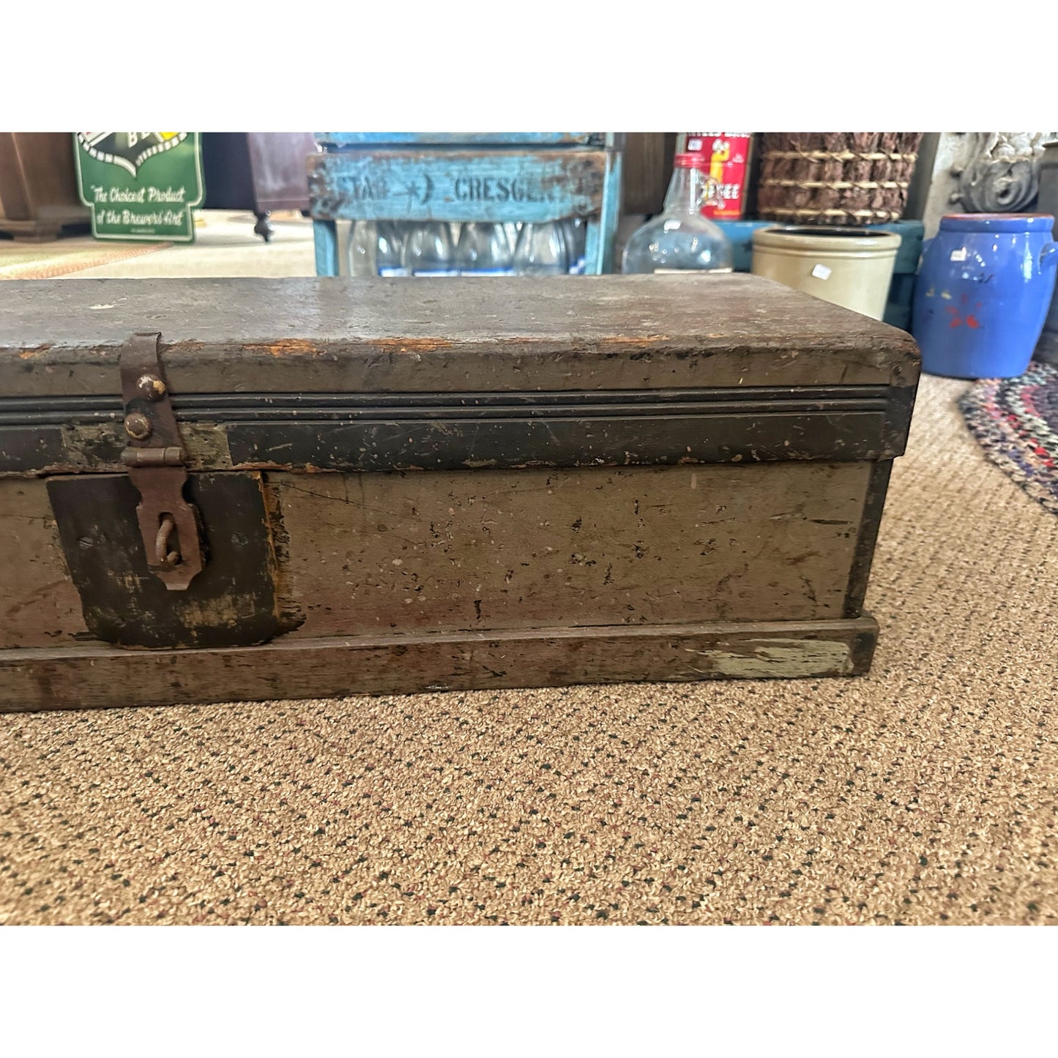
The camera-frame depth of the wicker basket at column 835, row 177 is 1753mm.
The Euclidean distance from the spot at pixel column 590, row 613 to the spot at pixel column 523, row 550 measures 82mm.
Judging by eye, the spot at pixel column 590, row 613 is 1020mm from the camera.
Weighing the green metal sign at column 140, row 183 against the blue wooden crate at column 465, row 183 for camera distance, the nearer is the blue wooden crate.
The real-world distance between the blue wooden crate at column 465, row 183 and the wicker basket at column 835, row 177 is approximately 570mm.
